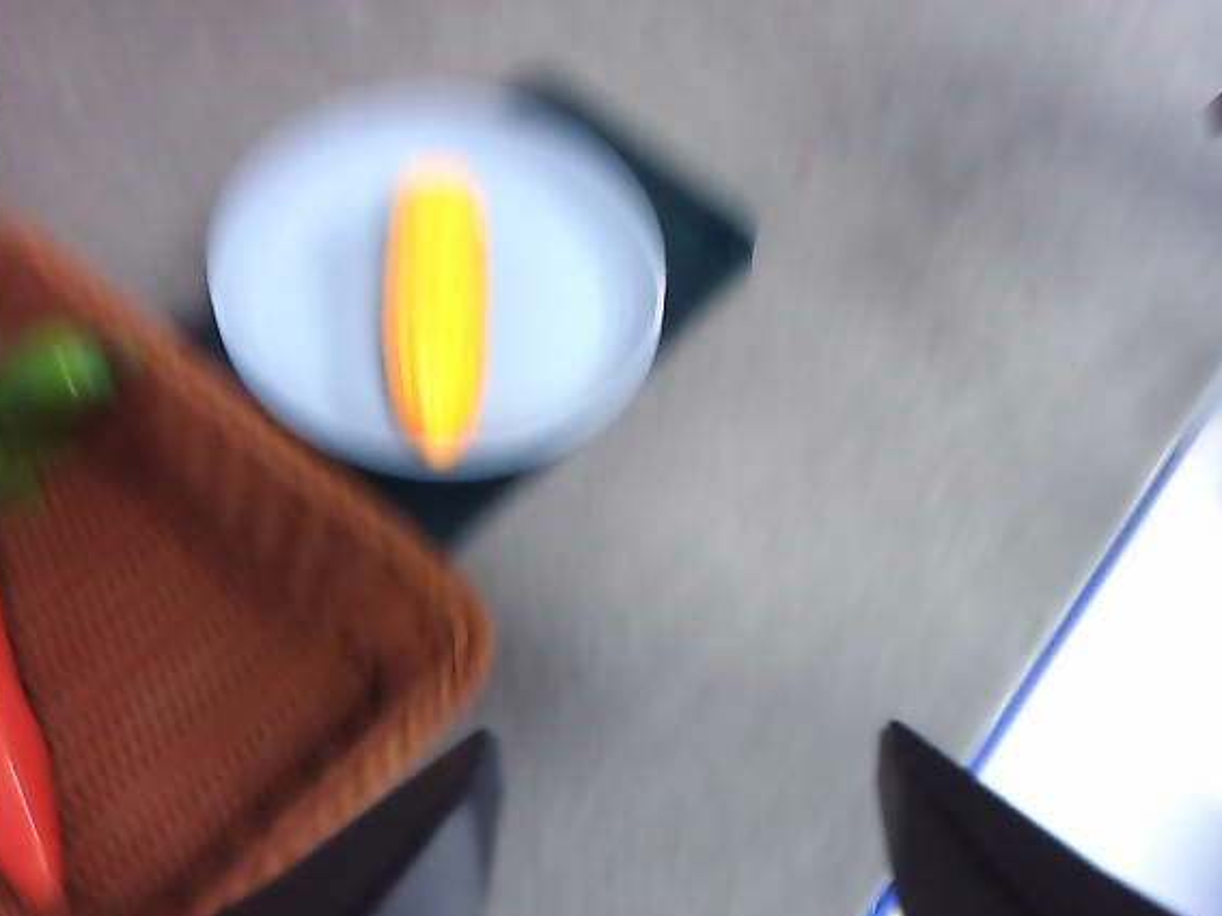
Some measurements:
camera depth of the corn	46.5 cm.
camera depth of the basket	39.1 cm.
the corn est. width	4.7 cm.
